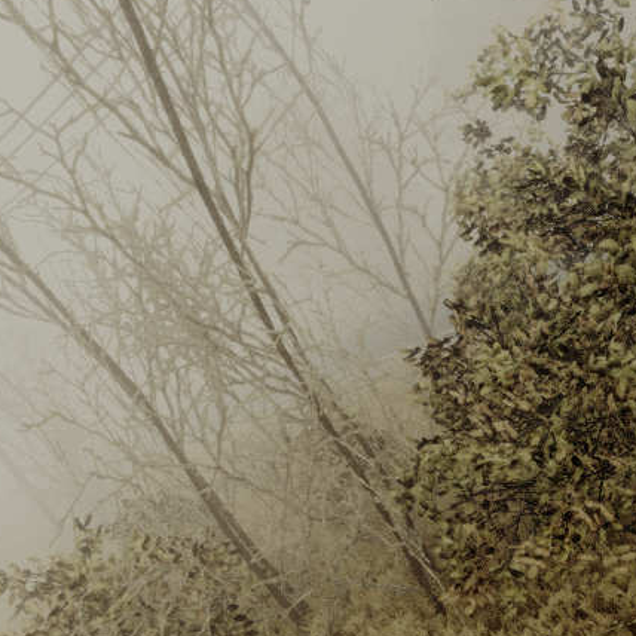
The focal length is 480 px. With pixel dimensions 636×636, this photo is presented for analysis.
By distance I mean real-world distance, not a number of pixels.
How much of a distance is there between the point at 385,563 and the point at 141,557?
13.3 ft

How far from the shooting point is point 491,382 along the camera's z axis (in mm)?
4268

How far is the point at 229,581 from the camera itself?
634 cm

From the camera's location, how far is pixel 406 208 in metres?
9.59

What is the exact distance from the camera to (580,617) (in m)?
5.24

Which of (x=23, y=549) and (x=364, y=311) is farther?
(x=364, y=311)

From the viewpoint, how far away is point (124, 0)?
3336 millimetres

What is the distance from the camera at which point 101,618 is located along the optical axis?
5.10 m

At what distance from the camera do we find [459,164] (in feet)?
29.7

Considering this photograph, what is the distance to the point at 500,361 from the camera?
4.26m

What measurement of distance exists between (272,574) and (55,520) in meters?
16.3

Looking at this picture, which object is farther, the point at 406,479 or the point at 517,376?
the point at 406,479

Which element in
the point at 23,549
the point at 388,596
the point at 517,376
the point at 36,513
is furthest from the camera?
the point at 36,513

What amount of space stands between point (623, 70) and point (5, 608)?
20.1 m

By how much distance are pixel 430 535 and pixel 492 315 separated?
4450 millimetres

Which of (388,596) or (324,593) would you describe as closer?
(388,596)

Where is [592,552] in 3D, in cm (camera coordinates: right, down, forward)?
(336, 289, 556)

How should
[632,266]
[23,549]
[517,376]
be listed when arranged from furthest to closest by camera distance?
[23,549] > [517,376] > [632,266]

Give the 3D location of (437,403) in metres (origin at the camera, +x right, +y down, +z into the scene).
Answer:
(1.44, 1.05, 5.62)

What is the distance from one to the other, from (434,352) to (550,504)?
11.5 feet
